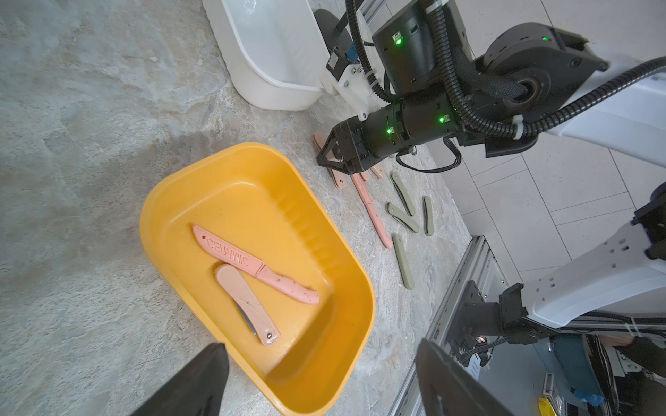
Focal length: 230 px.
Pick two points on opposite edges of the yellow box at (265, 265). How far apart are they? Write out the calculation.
Physical size ≈ 24.1 cm
Edges: (184, 168), (352, 369)
Size in pixels = sqrt((352 - 184)^2 + (369 - 168)^2) = 262 px
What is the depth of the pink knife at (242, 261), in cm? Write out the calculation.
Physical size ≈ 16.2 cm
Edges: (194, 235), (317, 302)
Size in pixels = sqrt((317 - 194)^2 + (302 - 235)^2) = 140 px
Depth = focal length * physical size / size in pixels = 230 * 16.2 / 140 = 26.6 cm
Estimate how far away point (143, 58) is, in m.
0.27
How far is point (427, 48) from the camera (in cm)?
20.8
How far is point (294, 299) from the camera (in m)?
0.29
